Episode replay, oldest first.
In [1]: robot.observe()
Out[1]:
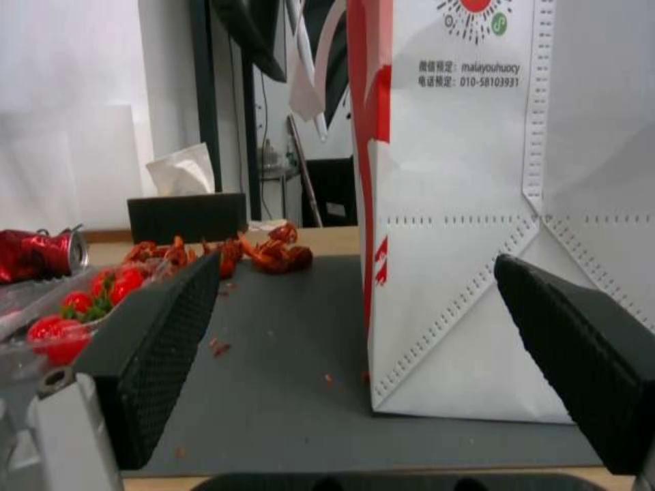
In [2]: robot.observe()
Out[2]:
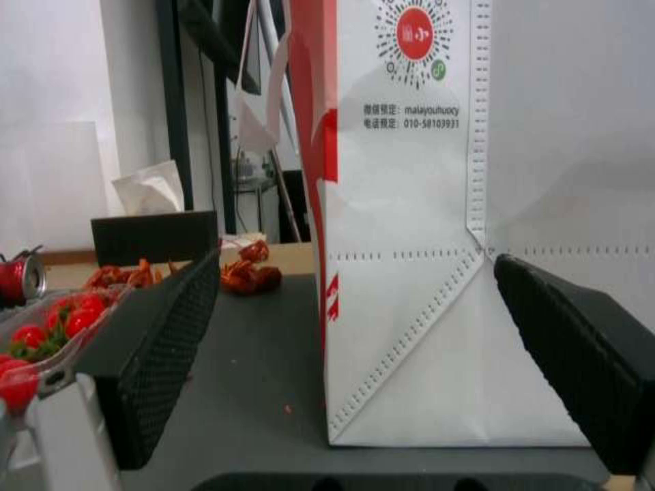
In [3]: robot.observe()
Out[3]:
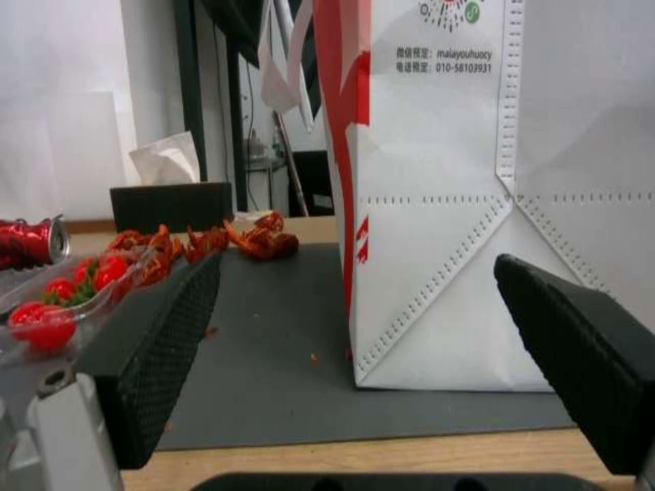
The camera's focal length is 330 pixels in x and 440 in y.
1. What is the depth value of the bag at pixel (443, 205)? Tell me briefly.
Somewhere near 8.2 in.
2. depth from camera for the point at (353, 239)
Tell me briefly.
Approximately 8.7 in.
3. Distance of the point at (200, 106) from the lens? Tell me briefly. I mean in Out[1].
Looks like 35.5 in.
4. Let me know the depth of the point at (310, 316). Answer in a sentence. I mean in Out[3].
It's about 13.2 in away.
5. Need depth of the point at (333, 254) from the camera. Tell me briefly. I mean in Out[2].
8.0 in, roughly.
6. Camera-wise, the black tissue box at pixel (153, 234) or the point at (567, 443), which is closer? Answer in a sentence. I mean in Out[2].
It looks like the point at (567, 443) is nearer.
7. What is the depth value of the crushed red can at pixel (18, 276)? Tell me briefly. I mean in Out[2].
Close to 19.3 in.
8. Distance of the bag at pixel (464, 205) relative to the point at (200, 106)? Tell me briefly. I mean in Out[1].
Straight line: 34.1 in.
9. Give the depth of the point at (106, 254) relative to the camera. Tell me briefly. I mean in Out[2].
26.9 in.
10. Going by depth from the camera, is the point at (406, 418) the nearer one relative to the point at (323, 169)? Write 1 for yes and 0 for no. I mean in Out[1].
1
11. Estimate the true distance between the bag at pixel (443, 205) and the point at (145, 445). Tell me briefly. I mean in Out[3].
Approximately 7.2 in.
